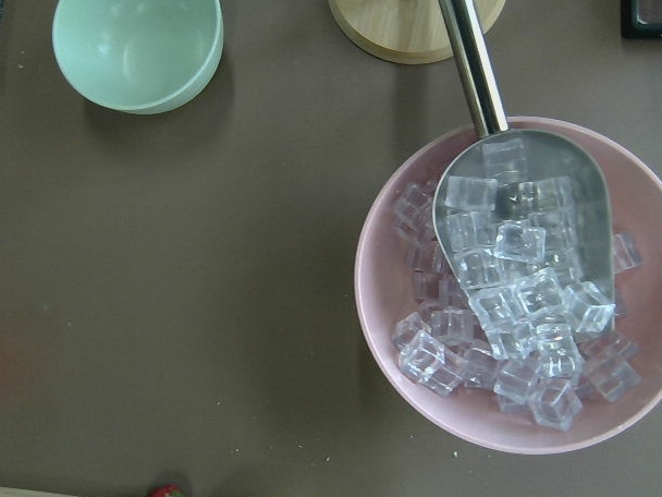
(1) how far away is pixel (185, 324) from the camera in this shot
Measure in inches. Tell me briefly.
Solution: Roughly 16.4 inches from the viewpoint.
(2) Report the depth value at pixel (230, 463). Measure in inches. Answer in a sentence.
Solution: It's about 15.9 inches away.
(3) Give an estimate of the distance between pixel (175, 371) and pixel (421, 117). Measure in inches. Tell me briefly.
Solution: approx 11.5 inches
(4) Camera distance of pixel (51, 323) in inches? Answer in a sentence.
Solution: I'd estimate 16.9 inches.
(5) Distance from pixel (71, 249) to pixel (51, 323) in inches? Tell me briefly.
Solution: Just about 2.6 inches.
